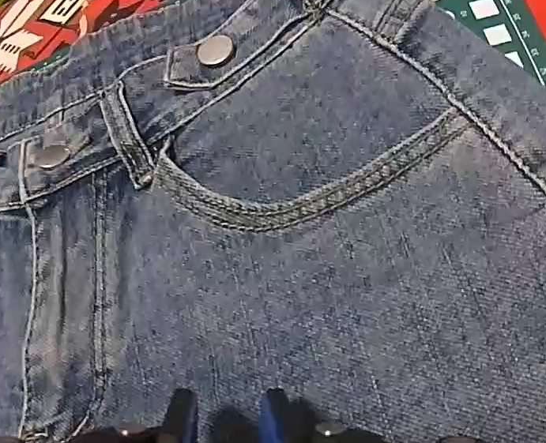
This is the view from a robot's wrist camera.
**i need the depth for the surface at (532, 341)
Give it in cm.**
15.6 centimeters from the camera.

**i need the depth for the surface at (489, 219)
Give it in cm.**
17.9 centimeters from the camera.

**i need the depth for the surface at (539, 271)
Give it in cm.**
16.6 centimeters from the camera.

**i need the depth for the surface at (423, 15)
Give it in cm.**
21.5 centimeters from the camera.

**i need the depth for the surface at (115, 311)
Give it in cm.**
21.8 centimeters from the camera.

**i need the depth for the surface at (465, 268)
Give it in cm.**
17.3 centimeters from the camera.

